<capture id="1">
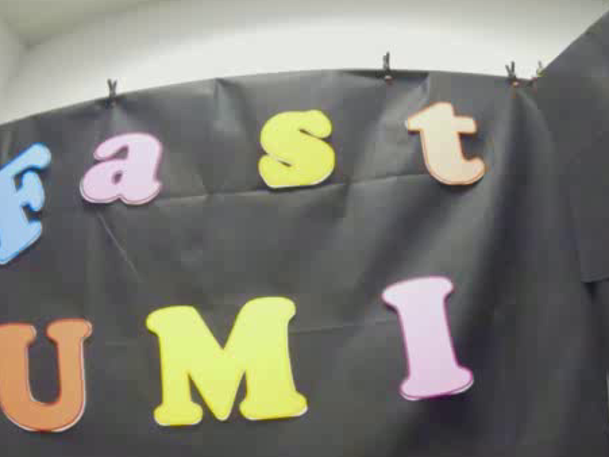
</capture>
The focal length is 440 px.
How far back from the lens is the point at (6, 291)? approx. 92.7 centimetres
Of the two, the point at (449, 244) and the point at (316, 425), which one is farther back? the point at (449, 244)
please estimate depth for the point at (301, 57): approx. 124.1 centimetres
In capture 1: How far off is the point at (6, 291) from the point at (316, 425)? approx. 88.5 centimetres
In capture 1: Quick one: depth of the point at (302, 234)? approx. 102.5 centimetres
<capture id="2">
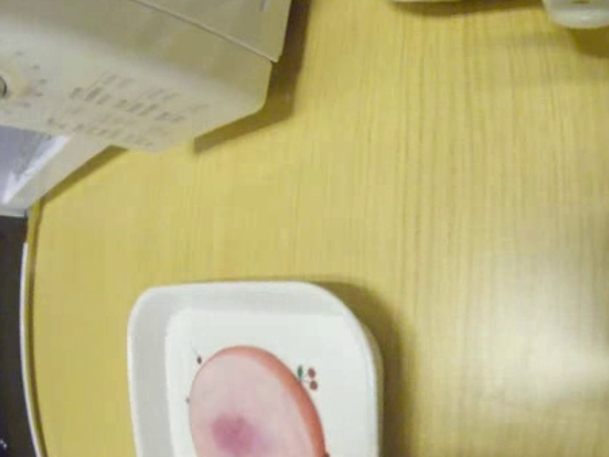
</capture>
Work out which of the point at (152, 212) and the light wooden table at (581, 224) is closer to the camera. the light wooden table at (581, 224)
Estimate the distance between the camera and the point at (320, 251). approx. 16.1 centimetres
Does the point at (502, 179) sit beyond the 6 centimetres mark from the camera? yes
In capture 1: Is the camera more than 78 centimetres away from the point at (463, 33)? yes
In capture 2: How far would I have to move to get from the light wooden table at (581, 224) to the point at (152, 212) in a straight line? approx. 22.0 centimetres
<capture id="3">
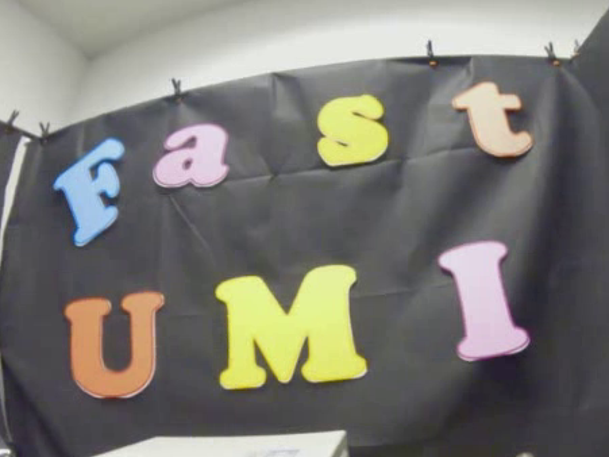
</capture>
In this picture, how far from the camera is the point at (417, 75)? approx. 121.1 centimetres
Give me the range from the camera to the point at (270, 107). approx. 123.0 centimetres
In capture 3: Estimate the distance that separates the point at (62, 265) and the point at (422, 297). approx. 100.8 centimetres
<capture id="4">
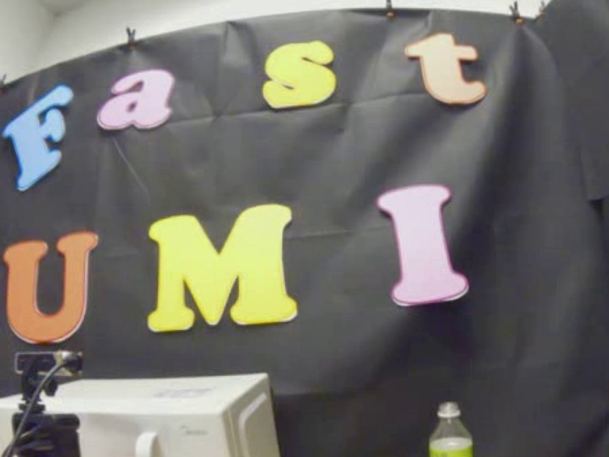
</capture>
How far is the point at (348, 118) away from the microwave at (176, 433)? approx. 88.6 centimetres
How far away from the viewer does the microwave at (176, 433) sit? approx. 46.7 centimetres
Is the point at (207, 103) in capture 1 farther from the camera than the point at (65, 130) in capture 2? yes
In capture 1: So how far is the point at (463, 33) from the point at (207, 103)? approx. 114.0 centimetres
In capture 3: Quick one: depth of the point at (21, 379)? approx. 98.6 centimetres
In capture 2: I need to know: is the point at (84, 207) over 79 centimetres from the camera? no
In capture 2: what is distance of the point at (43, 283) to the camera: approx. 38.3 centimetres
